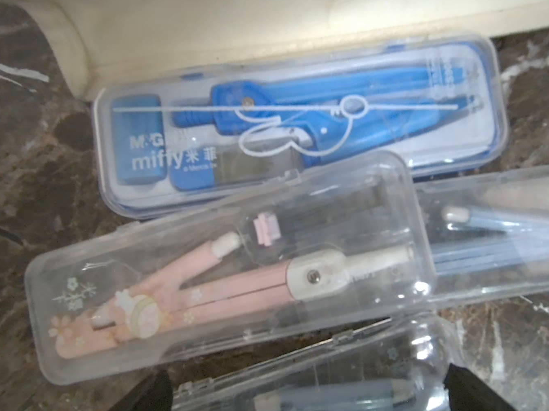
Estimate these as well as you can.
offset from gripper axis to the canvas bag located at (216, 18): left 0.033 metres, up 0.107 metres
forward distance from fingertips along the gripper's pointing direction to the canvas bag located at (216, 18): 0.058 metres
